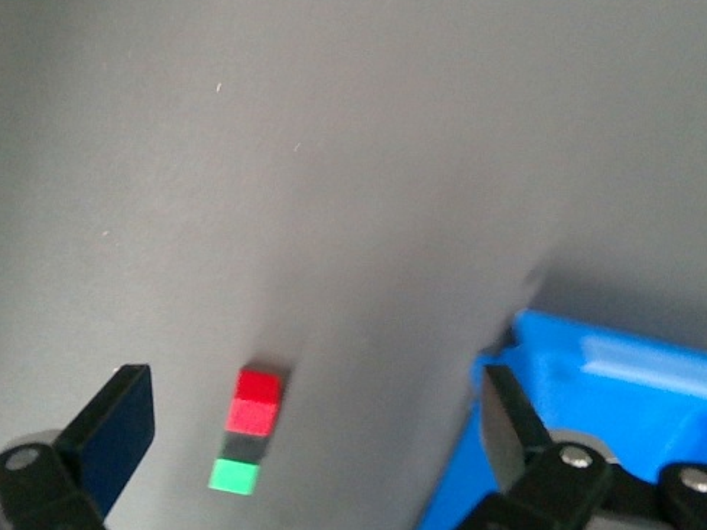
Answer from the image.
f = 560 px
1. Say the depth of the red cube at x=256, y=402. Report lengths in centimetres. No need to be exact. Number only.
46
2. For this image, determine the depth of the green cube at x=230, y=475. Report lengths in centimetres. No need to be exact. Number only.
48
3. Width of the red cube at x=256, y=402 greater than 1.6 cm? Answer yes or no.
yes
